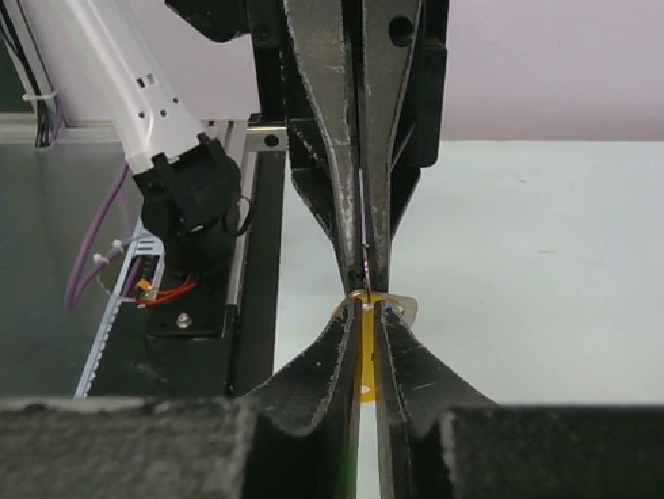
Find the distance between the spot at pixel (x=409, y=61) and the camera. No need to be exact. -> 0.17 meters
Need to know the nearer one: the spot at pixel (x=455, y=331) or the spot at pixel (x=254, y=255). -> The spot at pixel (x=455, y=331)
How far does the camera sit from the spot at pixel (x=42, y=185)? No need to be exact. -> 0.70 meters
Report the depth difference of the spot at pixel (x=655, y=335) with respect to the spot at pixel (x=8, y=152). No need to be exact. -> -0.24 meters
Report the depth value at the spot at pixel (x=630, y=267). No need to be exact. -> 0.59 meters
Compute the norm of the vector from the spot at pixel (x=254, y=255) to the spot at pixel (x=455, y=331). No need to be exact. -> 0.24 meters
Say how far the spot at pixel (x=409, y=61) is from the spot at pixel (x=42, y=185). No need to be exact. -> 0.66 meters
